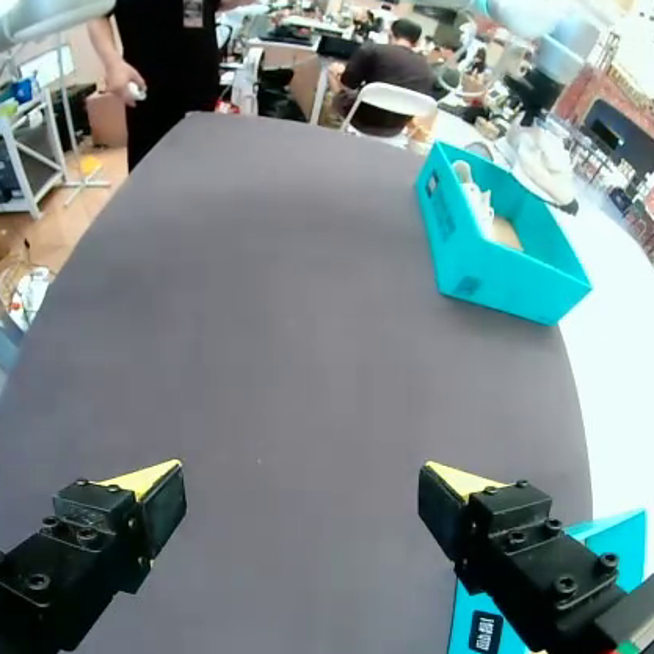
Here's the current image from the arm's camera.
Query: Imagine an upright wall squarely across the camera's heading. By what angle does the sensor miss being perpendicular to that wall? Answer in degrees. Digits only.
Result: 36
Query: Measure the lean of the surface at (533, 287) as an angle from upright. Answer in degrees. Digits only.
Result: 1
